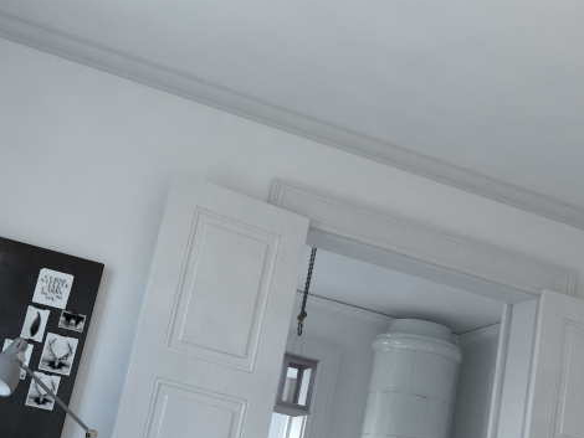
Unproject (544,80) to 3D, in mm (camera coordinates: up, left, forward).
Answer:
(555, -1005, 4307)

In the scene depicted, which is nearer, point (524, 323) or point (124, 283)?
point (124, 283)

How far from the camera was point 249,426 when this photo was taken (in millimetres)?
4671

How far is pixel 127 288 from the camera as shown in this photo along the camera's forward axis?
186 inches

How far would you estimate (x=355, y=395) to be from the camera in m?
8.26

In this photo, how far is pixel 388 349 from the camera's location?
8.01 meters

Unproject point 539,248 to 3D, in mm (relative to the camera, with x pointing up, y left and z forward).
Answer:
(-153, -1258, 5512)

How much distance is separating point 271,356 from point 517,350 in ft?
4.61

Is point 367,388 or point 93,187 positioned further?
point 367,388

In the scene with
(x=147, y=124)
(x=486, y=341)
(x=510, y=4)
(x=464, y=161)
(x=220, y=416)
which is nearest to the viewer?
(x=510, y=4)

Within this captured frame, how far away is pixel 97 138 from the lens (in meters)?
4.82

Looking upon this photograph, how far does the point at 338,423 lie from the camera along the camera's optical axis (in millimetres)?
8159

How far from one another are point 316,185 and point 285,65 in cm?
71

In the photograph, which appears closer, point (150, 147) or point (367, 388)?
point (150, 147)

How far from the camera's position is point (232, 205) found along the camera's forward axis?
4825 millimetres

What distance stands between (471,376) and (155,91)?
4349 mm

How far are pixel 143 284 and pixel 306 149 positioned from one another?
101 centimetres

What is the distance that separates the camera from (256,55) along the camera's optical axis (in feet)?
15.1

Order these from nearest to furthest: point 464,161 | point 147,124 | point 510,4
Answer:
point 510,4
point 147,124
point 464,161

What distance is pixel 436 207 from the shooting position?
5.35 metres

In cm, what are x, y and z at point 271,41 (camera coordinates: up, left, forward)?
(72, 8, 447)

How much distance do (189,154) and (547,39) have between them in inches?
68.1

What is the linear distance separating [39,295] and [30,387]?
1.19 feet
